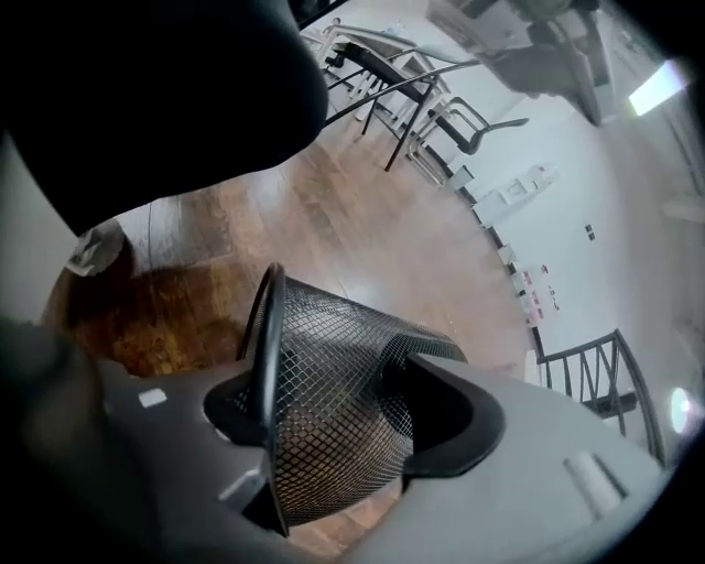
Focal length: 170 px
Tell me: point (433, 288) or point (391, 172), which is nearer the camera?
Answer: point (433, 288)
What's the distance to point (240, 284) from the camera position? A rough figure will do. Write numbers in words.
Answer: twenty-six centimetres
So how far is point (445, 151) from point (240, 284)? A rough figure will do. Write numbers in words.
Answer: three hundred twelve centimetres
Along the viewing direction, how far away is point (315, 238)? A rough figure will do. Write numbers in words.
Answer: thirty-nine centimetres
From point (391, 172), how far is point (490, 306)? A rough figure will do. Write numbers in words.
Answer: ninety-nine centimetres
